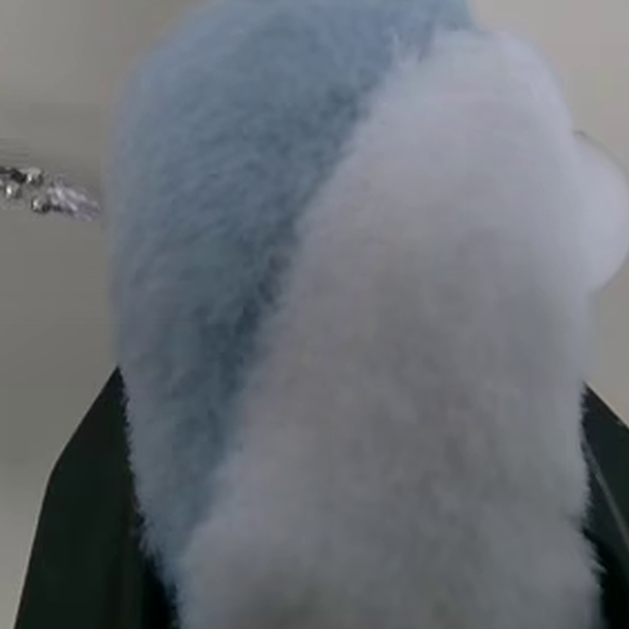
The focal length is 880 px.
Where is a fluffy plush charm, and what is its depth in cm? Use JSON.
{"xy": [366, 346], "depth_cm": 6.0}
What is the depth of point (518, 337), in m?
0.062
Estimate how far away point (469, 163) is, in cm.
6.3
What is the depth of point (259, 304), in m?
0.063
